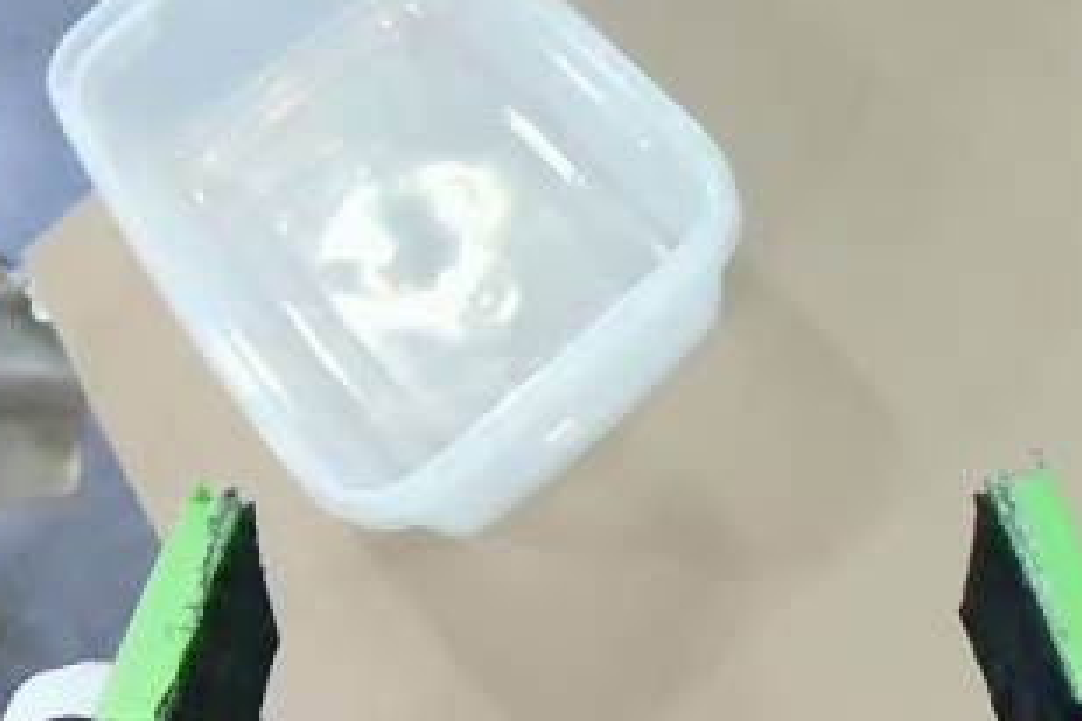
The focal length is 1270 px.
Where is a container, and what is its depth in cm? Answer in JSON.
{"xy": [681, 145], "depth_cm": 50.5}
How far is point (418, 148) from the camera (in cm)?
66.5
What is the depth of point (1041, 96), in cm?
61.1
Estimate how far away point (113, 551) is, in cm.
160.3
